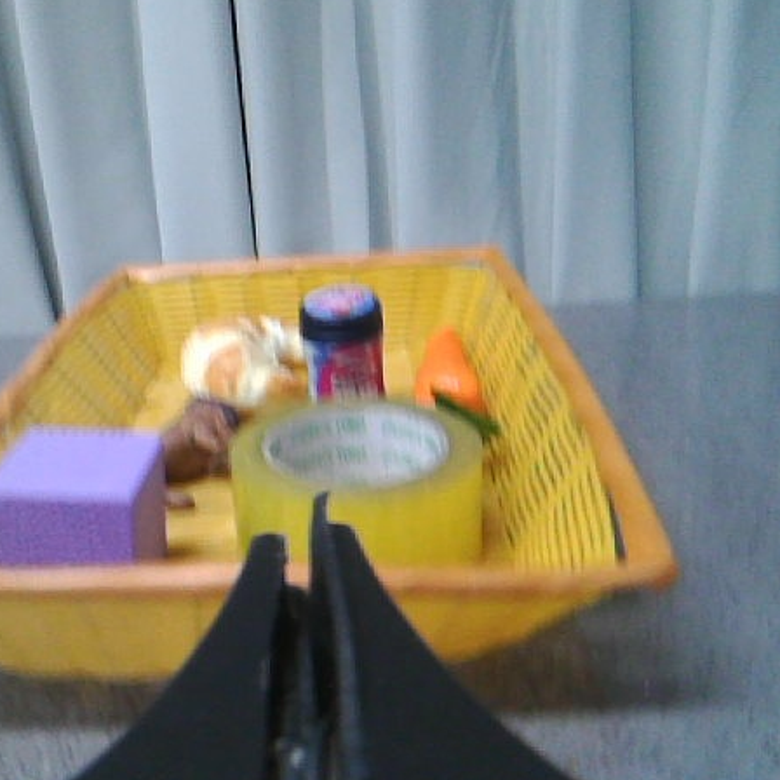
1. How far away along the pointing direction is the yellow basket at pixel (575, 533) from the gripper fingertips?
The gripper's remaining advance to be level with the yellow basket at pixel (575, 533) is 0.183 m.
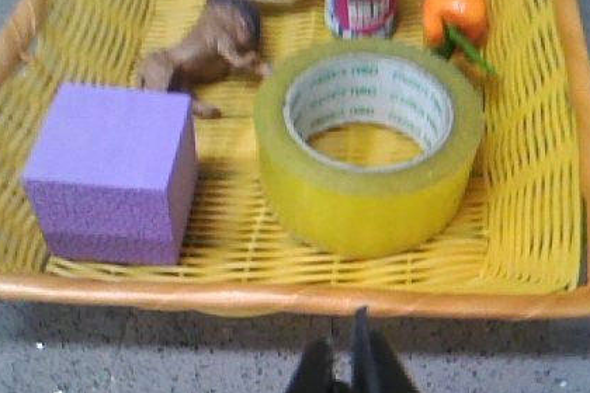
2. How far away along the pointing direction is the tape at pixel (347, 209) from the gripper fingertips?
The gripper's remaining advance to be level with the tape at pixel (347, 209) is 0.191 m.
